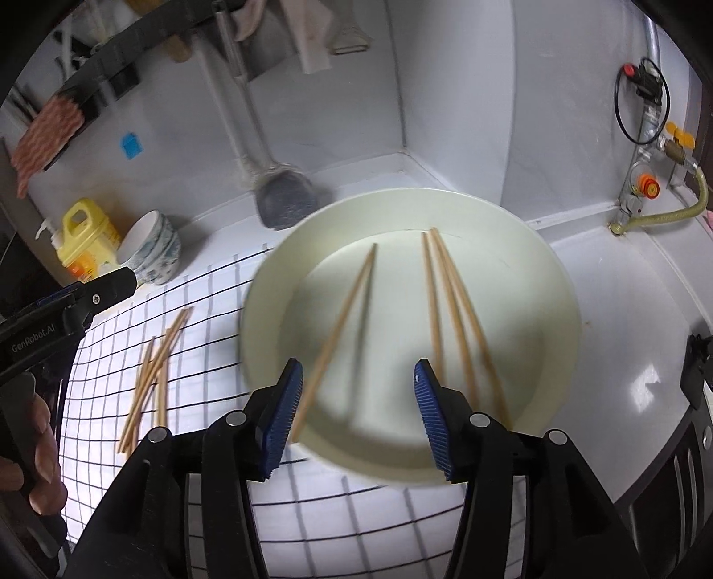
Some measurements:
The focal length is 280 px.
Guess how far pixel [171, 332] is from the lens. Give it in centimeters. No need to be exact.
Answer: I'd say 33 centimeters.
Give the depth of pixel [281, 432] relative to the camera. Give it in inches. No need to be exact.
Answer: Close to 3 inches.
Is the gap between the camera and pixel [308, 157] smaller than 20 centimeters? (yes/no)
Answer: No
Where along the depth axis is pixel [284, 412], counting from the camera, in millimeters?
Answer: Looks like 86 millimeters.
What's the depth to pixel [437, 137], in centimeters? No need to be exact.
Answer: Somewhere near 33 centimeters.
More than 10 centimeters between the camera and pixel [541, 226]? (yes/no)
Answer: Yes
